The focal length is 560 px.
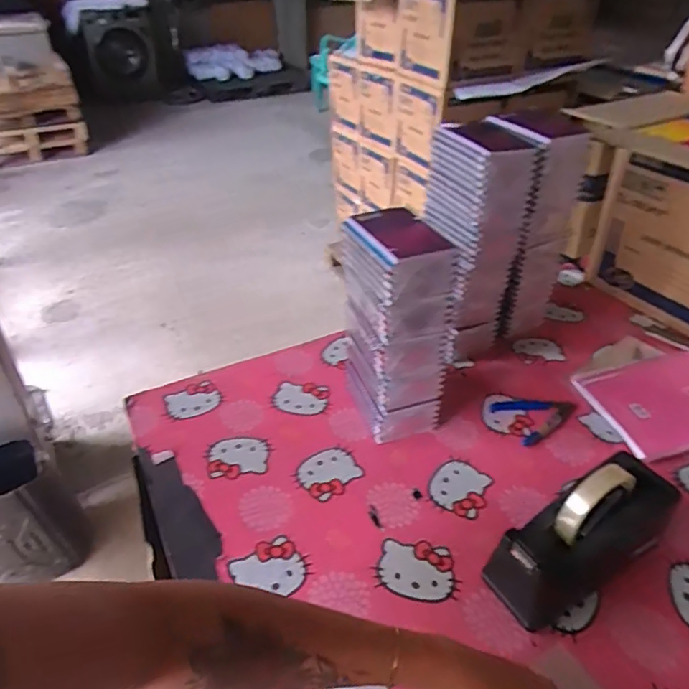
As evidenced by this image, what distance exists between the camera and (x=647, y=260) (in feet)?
3.350

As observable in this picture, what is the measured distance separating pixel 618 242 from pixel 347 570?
80.1 cm

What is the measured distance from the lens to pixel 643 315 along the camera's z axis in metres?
1.035

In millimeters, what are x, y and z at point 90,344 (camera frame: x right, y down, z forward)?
(-1183, 2, 2629)

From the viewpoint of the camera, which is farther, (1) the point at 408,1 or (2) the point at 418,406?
(1) the point at 408,1

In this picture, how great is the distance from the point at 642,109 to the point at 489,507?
0.983m

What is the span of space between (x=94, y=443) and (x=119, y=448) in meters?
0.124

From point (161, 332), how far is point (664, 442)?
7.530ft

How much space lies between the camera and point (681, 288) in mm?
986

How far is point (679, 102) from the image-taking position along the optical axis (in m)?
1.202

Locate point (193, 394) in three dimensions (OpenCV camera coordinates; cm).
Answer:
(-23.6, 7.8, 88.2)

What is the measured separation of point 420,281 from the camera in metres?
0.652

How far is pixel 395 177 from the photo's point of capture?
2.565 meters

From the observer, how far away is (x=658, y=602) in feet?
1.956

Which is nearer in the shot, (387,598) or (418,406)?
(387,598)

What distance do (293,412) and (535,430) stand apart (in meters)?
0.352

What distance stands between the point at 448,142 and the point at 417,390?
0.347 m

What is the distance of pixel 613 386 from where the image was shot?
34.20 inches

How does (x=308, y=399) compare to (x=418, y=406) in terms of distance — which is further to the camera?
(x=308, y=399)

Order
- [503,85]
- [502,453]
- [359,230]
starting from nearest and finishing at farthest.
[359,230], [502,453], [503,85]

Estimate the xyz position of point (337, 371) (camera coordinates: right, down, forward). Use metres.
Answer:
(-0.011, 0.044, 0.931)

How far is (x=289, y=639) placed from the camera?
0.406 meters

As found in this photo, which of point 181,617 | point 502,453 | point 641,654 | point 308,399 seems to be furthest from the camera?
point 308,399
